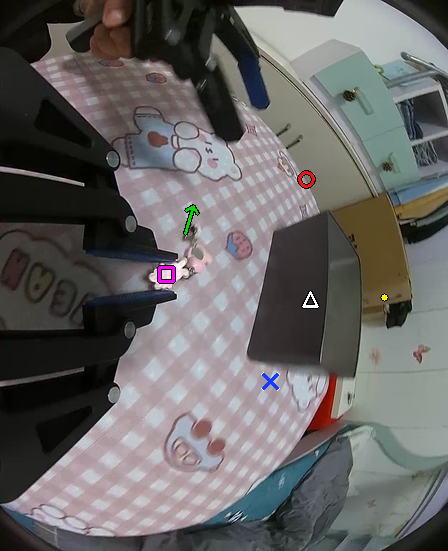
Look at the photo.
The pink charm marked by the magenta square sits 5.2 in from the camera.
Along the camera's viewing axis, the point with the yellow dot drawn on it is 30.5 in out.
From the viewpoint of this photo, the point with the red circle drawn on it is 32.9 in away.
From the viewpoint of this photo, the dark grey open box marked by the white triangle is 5.8 in away.
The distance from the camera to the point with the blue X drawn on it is 7.1 in.
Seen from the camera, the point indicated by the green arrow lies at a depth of 6.5 in.
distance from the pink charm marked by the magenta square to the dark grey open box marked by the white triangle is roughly 4.1 in
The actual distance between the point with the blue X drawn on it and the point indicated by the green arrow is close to 6.8 in.
